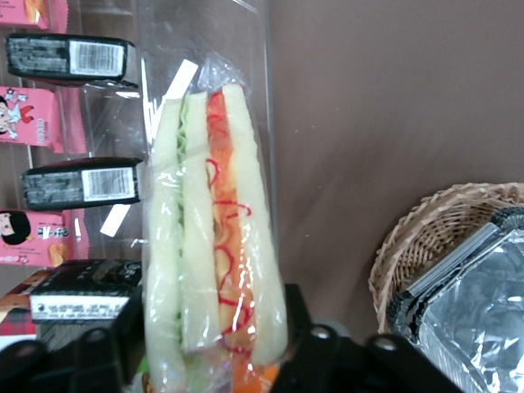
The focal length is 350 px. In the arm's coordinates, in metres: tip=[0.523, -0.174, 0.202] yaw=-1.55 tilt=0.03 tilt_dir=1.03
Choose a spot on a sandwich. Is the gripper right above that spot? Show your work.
Sandwich: at (212, 231)
Where the gripper would land: (221, 296)
Error right in the picture ≈ -0.001 m
Error up in the picture ≈ 0.032 m
Picture right, in the arm's axes = (cos(yaw), sin(yaw)) = (cos(-1.55), sin(-1.55)) = (0.021, -1.000)
Picture up, in the arm's axes = (-sin(yaw), cos(yaw)) = (1.000, 0.021)
Move = error right × picture right + error up × picture up = -0.001 × (0.021, -1.000) + 0.032 × (1.000, 0.021) = (0.032, 0.002) m
New position = tip + move = (0.523, -0.174) + (0.032, 0.002) = (0.555, -0.172) m
Length of the move = √(0.032² + 0.002²) = 0.032 m
Lined up (within 0.02 m)? 0.032 ≥ 0.02, so no
